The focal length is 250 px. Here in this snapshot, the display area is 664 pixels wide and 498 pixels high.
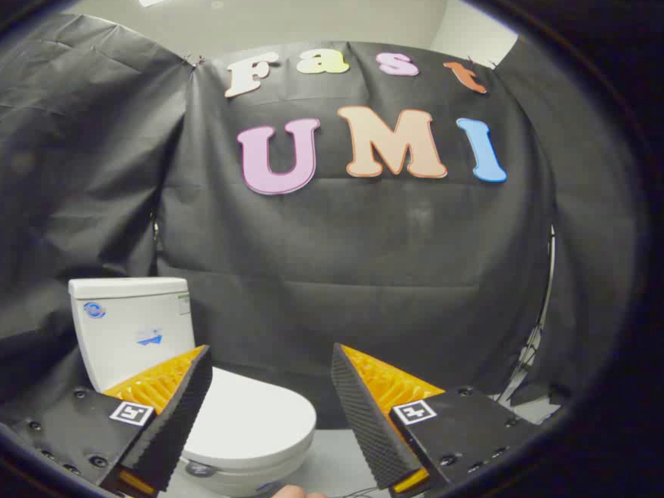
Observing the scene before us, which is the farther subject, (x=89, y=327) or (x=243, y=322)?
(x=243, y=322)

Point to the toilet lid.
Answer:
(249, 420)

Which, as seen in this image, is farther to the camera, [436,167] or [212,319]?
[212,319]

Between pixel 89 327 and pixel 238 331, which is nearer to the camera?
pixel 89 327

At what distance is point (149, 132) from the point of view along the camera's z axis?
672 millimetres

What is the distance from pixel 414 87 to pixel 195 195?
0.97 meters

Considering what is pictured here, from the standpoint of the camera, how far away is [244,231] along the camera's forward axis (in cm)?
78.5

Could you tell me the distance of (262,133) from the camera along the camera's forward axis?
77.0 centimetres

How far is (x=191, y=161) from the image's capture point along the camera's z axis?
80.7 cm

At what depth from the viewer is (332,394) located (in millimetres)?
726

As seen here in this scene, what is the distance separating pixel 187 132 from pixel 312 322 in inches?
38.59

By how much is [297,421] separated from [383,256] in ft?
1.78

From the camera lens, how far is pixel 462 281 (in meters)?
0.70

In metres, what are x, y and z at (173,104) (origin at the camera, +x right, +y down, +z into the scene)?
(-0.637, -0.746, 0.746)

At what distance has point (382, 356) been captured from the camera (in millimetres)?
713

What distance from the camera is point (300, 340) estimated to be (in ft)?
2.45

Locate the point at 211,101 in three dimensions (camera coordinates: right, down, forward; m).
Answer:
(-0.473, -0.745, 0.802)

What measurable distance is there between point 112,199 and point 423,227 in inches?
40.39
